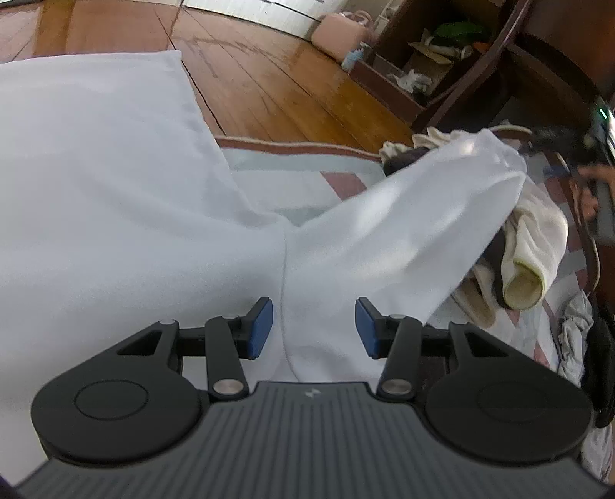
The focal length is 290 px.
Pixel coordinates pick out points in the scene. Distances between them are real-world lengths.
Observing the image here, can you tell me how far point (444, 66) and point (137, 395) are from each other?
1203 mm

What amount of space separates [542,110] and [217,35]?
3.418 ft

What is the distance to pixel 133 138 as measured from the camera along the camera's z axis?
8.66 inches

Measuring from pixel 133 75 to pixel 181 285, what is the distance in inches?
13.07

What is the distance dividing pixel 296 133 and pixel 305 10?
1156 mm

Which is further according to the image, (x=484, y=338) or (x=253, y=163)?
(x=253, y=163)

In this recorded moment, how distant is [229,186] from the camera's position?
244mm

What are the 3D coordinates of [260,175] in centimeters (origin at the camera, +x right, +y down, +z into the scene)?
(-5.4, -6.6, 28.3)

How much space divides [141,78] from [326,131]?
0.316m

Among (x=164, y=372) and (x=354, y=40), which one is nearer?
(x=164, y=372)

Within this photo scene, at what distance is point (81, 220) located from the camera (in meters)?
0.147

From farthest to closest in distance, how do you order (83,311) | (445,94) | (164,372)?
(445,94) → (83,311) → (164,372)

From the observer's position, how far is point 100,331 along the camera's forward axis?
118 millimetres

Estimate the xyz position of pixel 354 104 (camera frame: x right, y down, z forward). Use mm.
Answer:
(113, -369, 707)

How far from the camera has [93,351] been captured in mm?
110

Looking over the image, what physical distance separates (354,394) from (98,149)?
0.263 meters

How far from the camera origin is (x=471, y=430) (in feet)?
0.143

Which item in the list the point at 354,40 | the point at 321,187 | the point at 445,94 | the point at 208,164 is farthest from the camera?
the point at 354,40

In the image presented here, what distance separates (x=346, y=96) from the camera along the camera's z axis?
0.732 metres

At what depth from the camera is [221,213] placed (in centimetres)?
22.0

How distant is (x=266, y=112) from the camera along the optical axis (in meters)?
0.410

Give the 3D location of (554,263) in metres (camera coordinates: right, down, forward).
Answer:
(0.290, 0.027, 0.251)

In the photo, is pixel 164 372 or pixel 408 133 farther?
pixel 408 133
